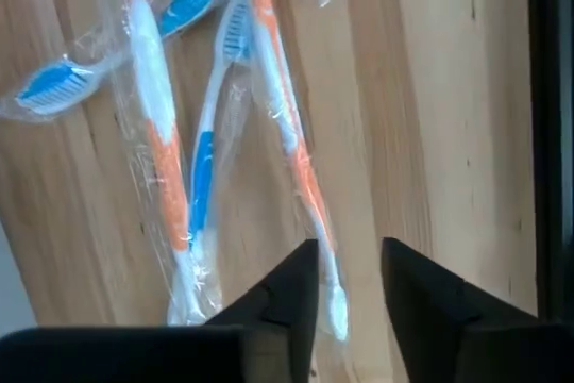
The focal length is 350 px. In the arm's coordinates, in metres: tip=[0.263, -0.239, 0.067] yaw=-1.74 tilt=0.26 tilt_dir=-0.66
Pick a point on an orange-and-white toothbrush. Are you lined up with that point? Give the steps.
Orange-and-white toothbrush: pixel (153, 85)
Spot straight below the gripper: (326, 210)
Gap right in the image ≈ -0.077 m
Gap up in the image ≈ 0.058 m
Image right, in the arm's axes = (cos(yaw), sin(yaw)) = (cos(-1.74), sin(-1.74)) = (-0.168, -0.986)
Image up, in the arm's axes = (-sin(yaw), cos(yaw)) = (0.986, -0.168)
Move = gap right * image right + gap up * image up = -0.077 * (-0.168, -0.986) + 0.058 * (0.986, -0.168) = (0.070, 0.066) m
New position = tip + move = (0.263, -0.239) + (0.070, 0.066) = (0.333, -0.173) m
Length of the move = sqrt(0.070^2 + 0.066^2) = 0.096 m
Lined up (within 0.02 m)? 0.096 >= 0.02, so no
